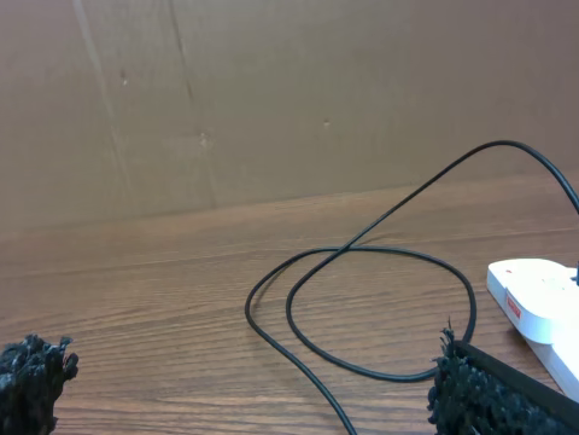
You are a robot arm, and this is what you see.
How far is the strip at x=565, y=307 in front of your fingers, counting only the direction they point (metres)? Roughly is fine. Reply in plain English.
=> Around 0.14 m to go.
Relative to my fingertips, how far to the side is the strip at x=565, y=307 (metres)? Roughly is fine. Reply in plain English.
=> Probably 0.21 m right.
